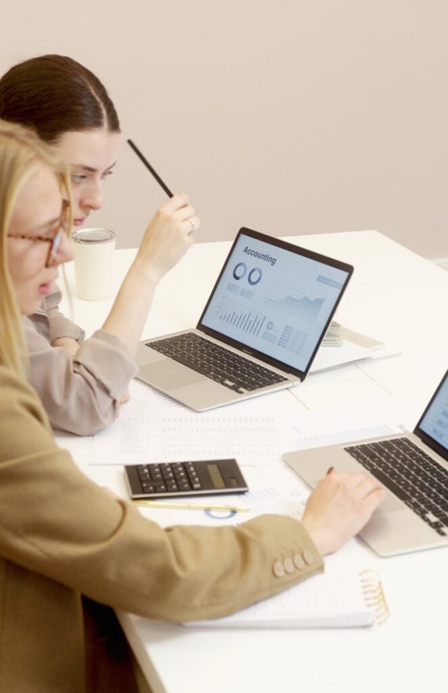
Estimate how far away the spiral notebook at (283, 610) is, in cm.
94.3
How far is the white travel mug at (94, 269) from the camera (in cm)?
184.4
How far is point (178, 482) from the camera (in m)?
1.183
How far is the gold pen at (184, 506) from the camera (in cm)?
113.6
